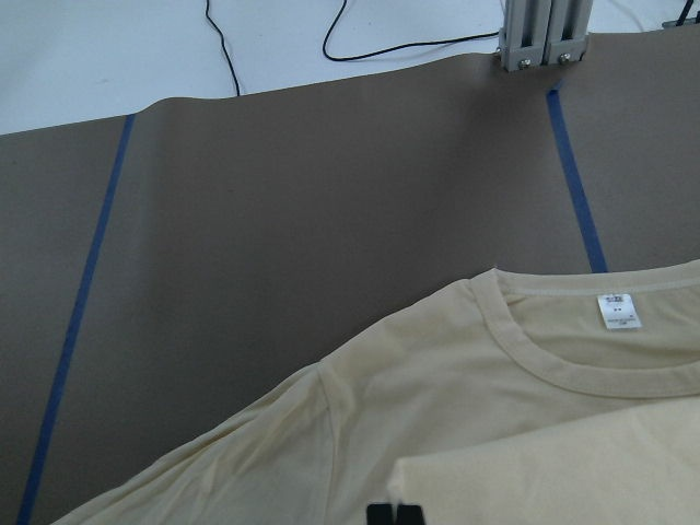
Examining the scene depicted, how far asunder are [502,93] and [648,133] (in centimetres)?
11.8

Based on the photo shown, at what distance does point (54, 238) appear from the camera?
455 mm

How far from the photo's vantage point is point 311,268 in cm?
38.7

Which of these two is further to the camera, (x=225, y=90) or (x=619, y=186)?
(x=225, y=90)

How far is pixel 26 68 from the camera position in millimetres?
779

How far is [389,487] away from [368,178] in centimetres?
26.3

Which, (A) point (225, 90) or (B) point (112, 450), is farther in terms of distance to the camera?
(A) point (225, 90)

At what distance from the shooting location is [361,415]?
32.3 cm

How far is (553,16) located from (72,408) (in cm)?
47.1

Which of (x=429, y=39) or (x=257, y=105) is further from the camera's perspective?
(x=429, y=39)

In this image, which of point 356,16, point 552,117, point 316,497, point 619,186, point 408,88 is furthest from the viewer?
point 356,16

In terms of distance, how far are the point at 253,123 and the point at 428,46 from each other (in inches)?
11.26

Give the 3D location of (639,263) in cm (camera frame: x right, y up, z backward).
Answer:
(19.4, -0.1, -34.0)

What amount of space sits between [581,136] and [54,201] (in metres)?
0.472

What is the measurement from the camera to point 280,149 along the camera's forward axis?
45.4 cm

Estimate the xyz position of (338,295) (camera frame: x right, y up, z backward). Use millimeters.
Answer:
(-10, -26, -372)

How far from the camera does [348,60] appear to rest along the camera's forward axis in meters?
0.653

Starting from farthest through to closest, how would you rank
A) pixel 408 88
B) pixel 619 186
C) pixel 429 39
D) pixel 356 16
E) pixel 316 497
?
pixel 356 16 → pixel 429 39 → pixel 408 88 → pixel 619 186 → pixel 316 497

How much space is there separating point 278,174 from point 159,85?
1.205 feet

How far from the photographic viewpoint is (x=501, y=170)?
39.7cm

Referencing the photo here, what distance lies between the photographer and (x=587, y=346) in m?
0.319

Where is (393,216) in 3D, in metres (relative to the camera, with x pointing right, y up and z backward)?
(0.033, 0.035, -0.396)

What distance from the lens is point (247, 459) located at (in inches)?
12.66
